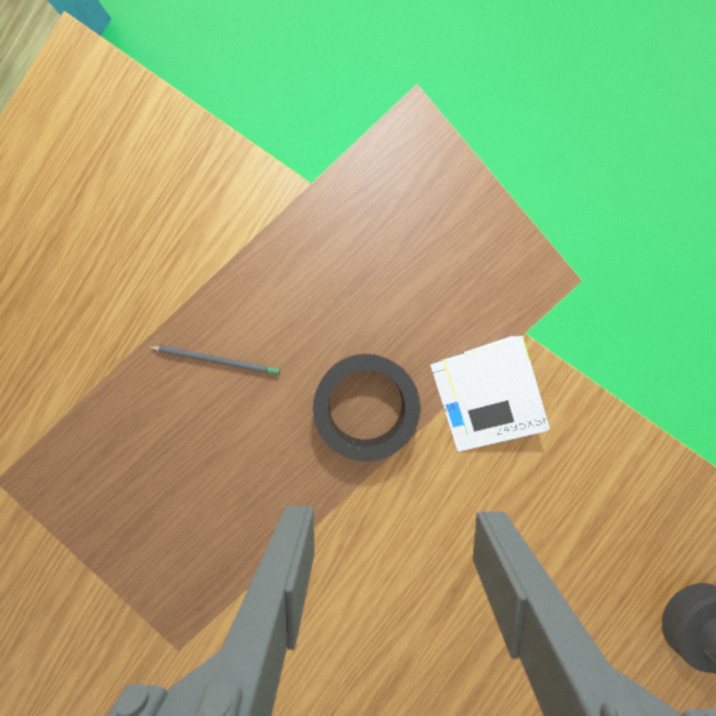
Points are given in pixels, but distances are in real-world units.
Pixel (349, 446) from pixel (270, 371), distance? 11 centimeters
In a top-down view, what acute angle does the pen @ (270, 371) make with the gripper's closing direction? 11°
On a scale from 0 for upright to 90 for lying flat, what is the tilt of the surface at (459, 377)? 77°
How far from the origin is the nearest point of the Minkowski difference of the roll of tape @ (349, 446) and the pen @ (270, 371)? 4 centimeters
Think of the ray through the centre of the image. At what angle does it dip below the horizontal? 86°
